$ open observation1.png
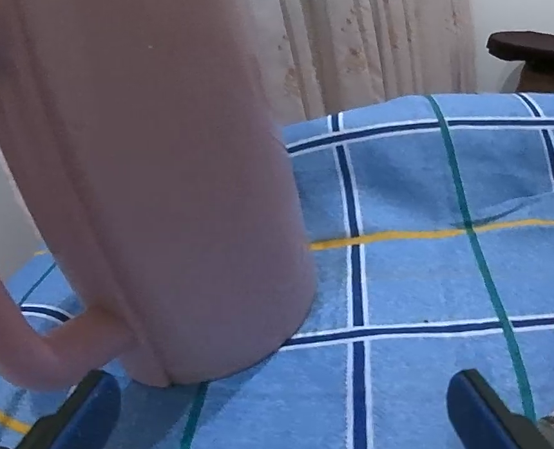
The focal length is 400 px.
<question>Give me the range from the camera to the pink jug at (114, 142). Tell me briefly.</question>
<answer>Maybe 12.6 centimetres.</answer>
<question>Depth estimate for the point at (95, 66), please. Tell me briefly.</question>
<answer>The depth is 11.2 centimetres.</answer>
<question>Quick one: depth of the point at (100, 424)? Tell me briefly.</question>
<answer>Roughly 9.0 centimetres from the viewpoint.</answer>
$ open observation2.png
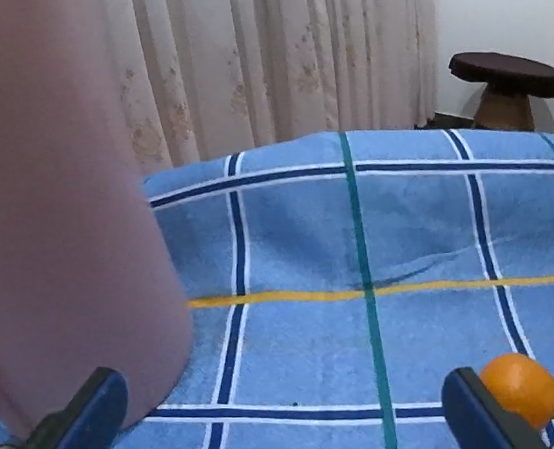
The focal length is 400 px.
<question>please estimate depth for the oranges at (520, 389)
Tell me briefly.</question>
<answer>Somewhere near 12.5 centimetres.</answer>
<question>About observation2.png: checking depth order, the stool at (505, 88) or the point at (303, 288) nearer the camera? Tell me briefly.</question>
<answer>The point at (303, 288) is nearer.</answer>
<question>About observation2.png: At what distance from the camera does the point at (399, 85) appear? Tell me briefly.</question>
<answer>Its depth is about 188.7 centimetres.</answer>
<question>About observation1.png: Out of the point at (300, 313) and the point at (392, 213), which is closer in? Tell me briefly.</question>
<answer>the point at (300, 313)</answer>
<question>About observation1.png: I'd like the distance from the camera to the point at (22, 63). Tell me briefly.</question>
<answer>Approximately 10.3 centimetres.</answer>
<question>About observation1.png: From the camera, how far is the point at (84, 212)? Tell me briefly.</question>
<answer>It's 13.4 centimetres away.</answer>
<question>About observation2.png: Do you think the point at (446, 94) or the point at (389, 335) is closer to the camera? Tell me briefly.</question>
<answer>The point at (389, 335) is closer.</answer>
